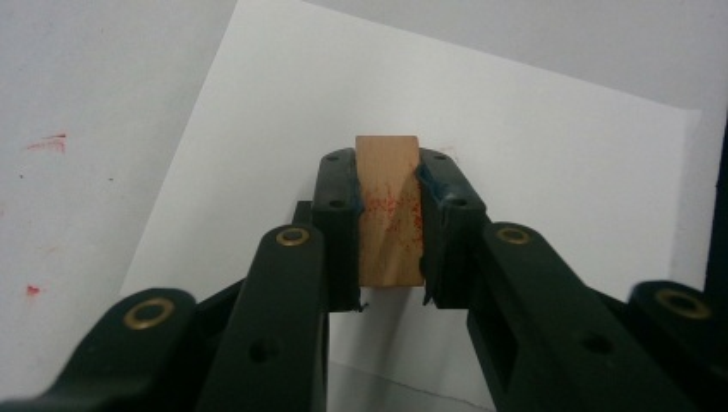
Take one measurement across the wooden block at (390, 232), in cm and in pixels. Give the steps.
Real size ≈ 3.9 cm
Edge pixels: (388, 135), (392, 286)
Apparent size = √((392 - 388)² + (286 - 135)²) = 151 px
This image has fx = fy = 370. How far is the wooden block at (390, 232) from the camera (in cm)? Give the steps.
Depth = focal length · real size / apparent size = 370 · 3.9 / 151 = 9.6 cm
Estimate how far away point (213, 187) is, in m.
0.11
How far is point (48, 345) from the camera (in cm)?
10.1
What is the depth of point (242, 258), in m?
0.11
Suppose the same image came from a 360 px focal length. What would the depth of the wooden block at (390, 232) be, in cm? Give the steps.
Depth = focal length · real size / apparent size = 360 · 3.9 / 151 = 9.3 cm
